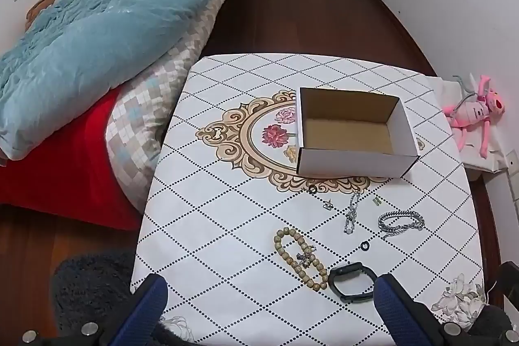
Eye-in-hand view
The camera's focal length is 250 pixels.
Input: With the gripper camera fixed, should the white cardboard box @ (x=349, y=134) be shifted right or left to centre it horizontally?
[A] left
[B] right
Output: [A] left
Input: With the gripper camera view in mind, would the jewelry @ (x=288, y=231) be wider than 2.1 cm?
[A] Yes
[B] No
Output: [A] Yes
Input: On screen, is the white cardboard box @ (x=349, y=134) positioned down or up compared with the jewelry?
[A] up
[B] down
Output: [A] up
